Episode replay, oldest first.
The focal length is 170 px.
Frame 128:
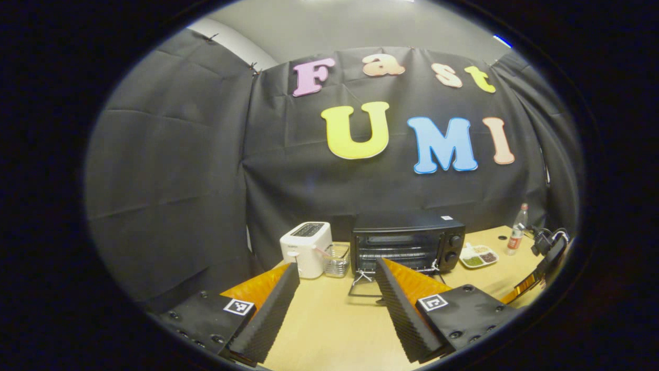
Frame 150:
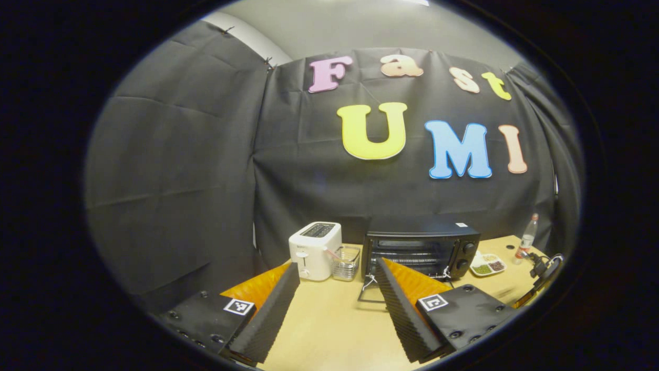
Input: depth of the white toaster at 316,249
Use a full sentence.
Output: The camera sees the white toaster at 316,249 at a depth of 476 mm.
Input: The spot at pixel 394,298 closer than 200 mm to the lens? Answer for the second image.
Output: Yes.
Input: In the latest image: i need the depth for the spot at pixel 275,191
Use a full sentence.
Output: Along the camera's viewing axis, the spot at pixel 275,191 is 923 mm out.
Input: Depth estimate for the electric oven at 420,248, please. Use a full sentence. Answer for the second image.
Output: The distance between the lens and the electric oven at 420,248 is 554 mm.
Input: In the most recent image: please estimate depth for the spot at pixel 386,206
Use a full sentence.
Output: The estimated depth of the spot at pixel 386,206 from the camera is 767 mm.
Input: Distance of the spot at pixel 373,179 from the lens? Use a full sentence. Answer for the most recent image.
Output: Measured from the camera, the spot at pixel 373,179 is 784 mm away.
